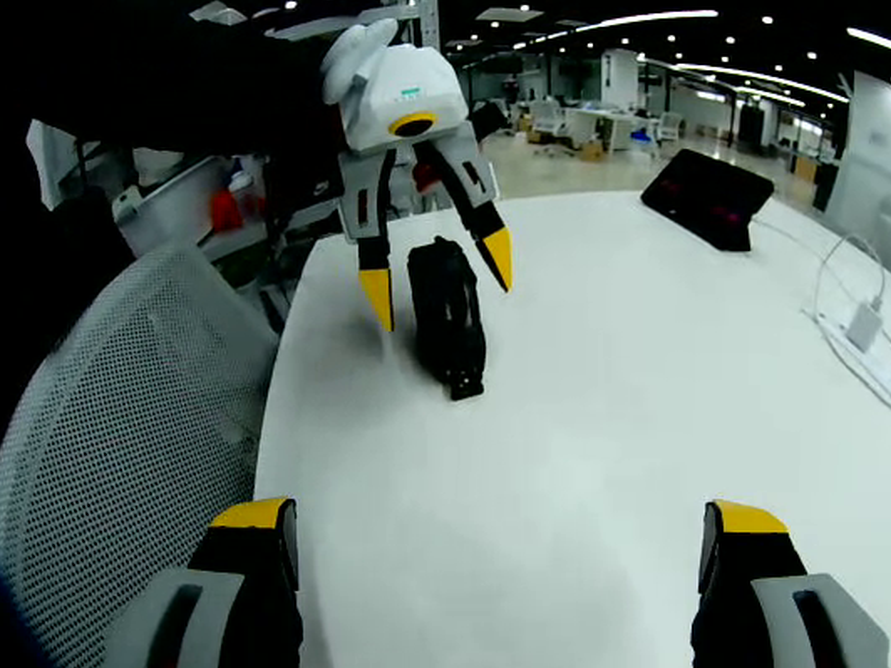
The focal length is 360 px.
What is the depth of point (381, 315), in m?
0.246
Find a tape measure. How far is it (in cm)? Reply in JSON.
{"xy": [446, 318], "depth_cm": 24.0}
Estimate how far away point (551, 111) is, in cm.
383.3
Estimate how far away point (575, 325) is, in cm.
30.7
